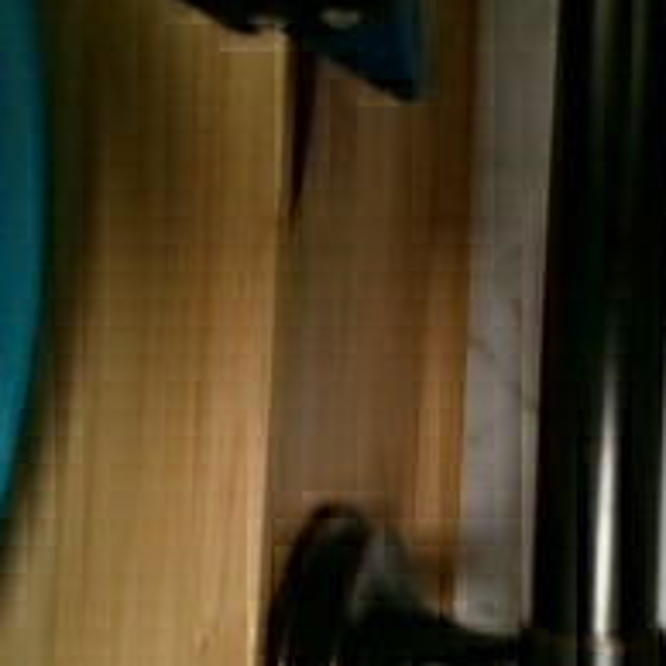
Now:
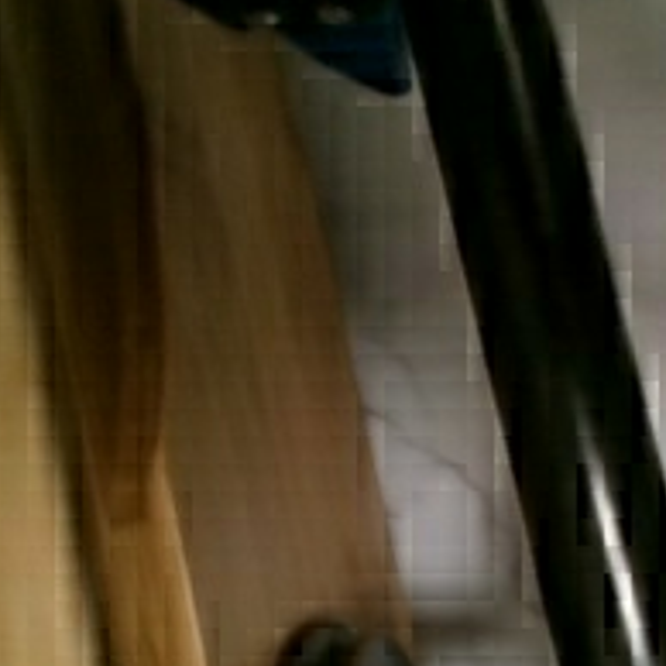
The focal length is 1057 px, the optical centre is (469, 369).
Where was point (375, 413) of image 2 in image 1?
[480, 347]
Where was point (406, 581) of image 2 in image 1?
[467, 503]
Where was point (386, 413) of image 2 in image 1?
[489, 350]
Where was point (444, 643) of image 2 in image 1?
[486, 566]
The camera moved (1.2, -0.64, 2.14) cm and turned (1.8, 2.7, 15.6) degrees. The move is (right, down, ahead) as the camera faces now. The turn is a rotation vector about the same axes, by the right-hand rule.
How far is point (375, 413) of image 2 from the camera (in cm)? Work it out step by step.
Same point in image 1: (480, 347)
Lens distortion: small
With the camera's turn undone = (480, 347) rotated by (-1.8, -2.7, -15.6) degrees = (429, 384)
Shift in x = 429 - 375 = 54 px
Pixels from centre = 429 - 469 = -40 px
Depth = (focal length * move right - pixels from centre * move ahead) / shift = (1057 * 1.2 - (-40) * 2.14) / 54 = (1268.4 - (-85.6)) / 54 = 1354 / 54 = 25.1 cm
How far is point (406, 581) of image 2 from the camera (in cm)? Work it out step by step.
Same point in image 1: (467, 503)
Lens distortion: small
With the camera's turn undone = (467, 503) rotated by (-1.8, -2.7, -15.6) degrees = (458, 539)
Shift in x = 458 - 406 = 52 px
Pixels from centre = 458 - 469 = -11 px
Depth = (focal length * move right - pixels from centre * move ahead) / shift = (1057 * 1.2 - (-11) * 2.14) / 52 = (1268.4 - (-23.54)) / 52 = 1291.94 / 52 = 24.8 cm
